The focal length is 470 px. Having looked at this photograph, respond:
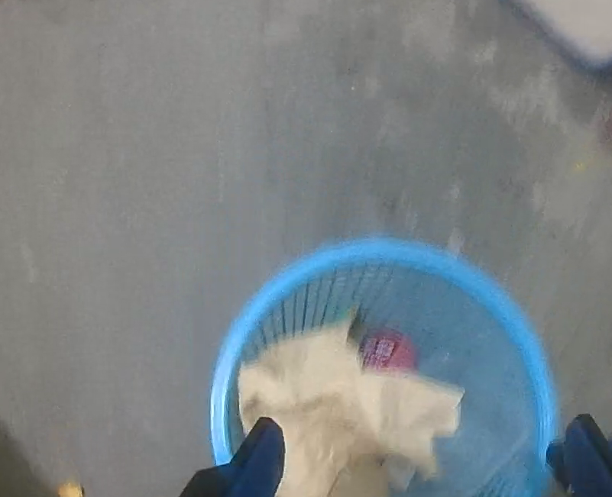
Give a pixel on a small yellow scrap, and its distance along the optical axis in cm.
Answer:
(69, 493), 42.2 cm

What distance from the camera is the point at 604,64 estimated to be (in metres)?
0.76

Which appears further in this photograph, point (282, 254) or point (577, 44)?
point (577, 44)

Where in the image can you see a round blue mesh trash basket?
(523, 353)

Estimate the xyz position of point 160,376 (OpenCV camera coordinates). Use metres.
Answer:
(-0.164, 0.133, 0.485)

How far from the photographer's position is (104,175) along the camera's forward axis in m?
0.56

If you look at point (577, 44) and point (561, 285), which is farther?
point (577, 44)

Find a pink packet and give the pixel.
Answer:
(387, 348)

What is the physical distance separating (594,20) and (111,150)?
868 millimetres

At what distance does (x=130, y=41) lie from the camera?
64.8 cm

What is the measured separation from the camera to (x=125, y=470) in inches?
17.35

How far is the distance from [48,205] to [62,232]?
0.05m

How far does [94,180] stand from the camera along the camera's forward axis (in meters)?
0.56

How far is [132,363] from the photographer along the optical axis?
48.5 cm

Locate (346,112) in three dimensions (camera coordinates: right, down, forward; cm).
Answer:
(5.0, -19.1, 63.9)

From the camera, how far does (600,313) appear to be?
569 mm

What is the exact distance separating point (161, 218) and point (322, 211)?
0.649 feet

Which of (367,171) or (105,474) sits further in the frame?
(367,171)

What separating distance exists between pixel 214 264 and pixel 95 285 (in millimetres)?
147

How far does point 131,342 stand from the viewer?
49.4cm
